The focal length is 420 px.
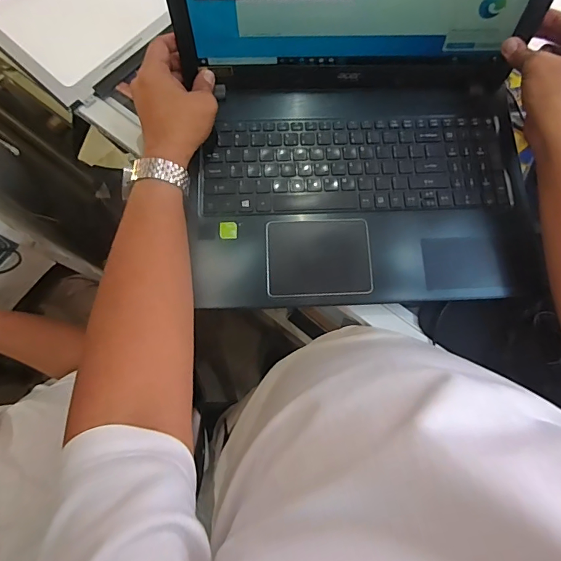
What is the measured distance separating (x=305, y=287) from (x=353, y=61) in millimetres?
263

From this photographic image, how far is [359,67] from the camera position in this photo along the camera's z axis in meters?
0.456

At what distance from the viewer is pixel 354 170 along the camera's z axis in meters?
0.455

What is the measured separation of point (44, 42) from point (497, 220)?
57.9cm

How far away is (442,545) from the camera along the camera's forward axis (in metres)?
0.204

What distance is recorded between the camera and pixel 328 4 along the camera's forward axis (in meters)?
0.410

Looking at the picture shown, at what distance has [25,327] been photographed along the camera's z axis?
29.54 inches

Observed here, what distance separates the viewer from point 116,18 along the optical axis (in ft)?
1.683

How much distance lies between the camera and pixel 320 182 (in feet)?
1.491

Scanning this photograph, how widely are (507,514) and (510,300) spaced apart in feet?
0.932

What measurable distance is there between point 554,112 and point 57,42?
22.42 inches

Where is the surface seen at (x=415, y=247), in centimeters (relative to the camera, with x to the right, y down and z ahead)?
(14.5, -3.9, 44.4)

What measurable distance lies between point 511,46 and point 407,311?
308 millimetres

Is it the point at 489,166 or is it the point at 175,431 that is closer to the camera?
the point at 175,431

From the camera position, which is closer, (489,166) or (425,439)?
(425,439)

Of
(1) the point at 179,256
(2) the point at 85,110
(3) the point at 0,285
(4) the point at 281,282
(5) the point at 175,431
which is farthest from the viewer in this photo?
(3) the point at 0,285

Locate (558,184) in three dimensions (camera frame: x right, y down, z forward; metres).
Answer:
(0.268, -0.095, 0.386)

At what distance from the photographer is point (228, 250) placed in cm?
43.7

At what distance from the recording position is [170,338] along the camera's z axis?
1.155 ft

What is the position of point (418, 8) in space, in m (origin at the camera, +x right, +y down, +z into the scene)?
(0.148, -0.291, 0.409)

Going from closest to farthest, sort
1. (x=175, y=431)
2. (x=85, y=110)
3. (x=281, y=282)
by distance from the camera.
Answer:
1. (x=175, y=431)
2. (x=281, y=282)
3. (x=85, y=110)

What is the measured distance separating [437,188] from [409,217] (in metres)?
0.050

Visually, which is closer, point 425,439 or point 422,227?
point 425,439
